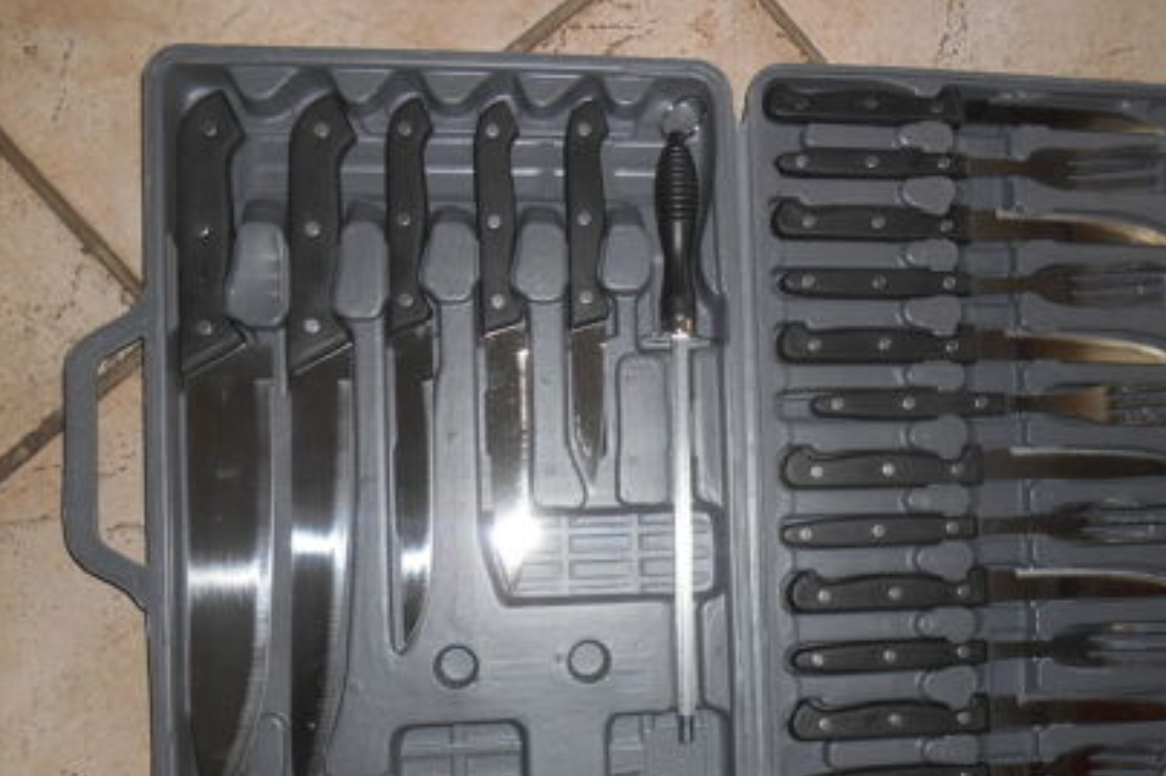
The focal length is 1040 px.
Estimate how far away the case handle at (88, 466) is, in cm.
46.5
